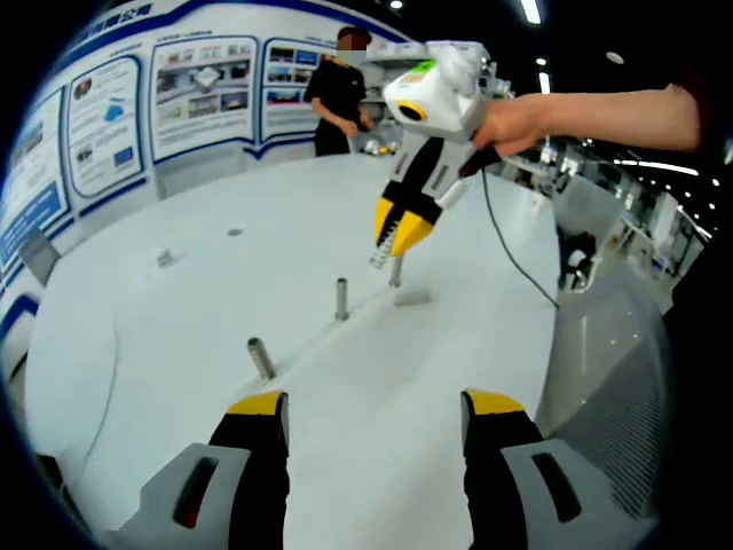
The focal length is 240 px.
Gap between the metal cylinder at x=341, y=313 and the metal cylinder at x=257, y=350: 10.1 cm
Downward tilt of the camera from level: 37 deg
